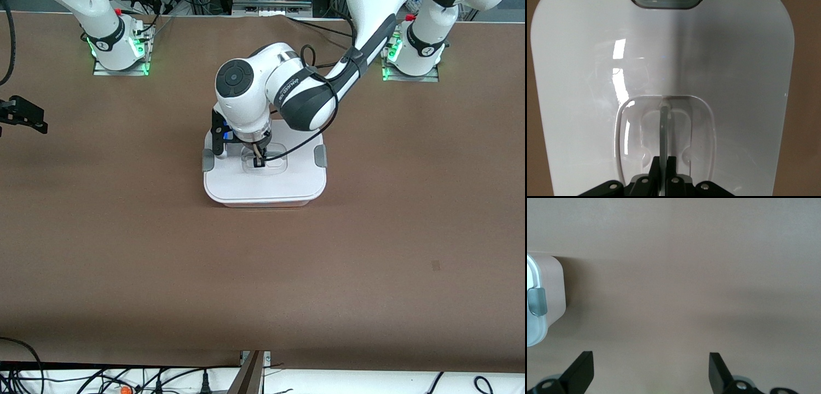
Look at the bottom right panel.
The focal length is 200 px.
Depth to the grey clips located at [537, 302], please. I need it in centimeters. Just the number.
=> 44.4
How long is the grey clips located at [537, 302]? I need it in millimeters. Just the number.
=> 66
